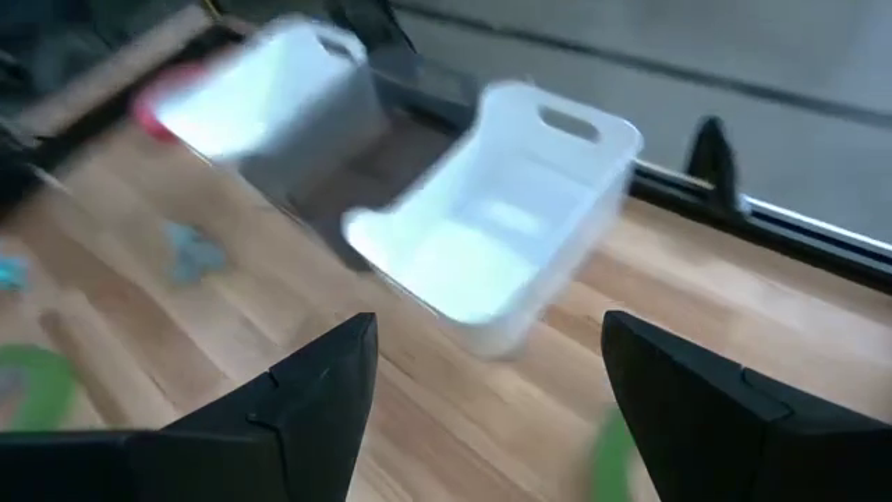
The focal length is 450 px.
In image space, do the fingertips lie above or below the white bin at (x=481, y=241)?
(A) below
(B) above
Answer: (A)
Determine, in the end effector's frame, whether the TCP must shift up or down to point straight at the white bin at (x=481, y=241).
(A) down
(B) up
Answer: (A)
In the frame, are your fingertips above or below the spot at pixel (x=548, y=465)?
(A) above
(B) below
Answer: (A)
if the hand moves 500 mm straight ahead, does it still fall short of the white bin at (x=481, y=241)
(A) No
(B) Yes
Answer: (A)
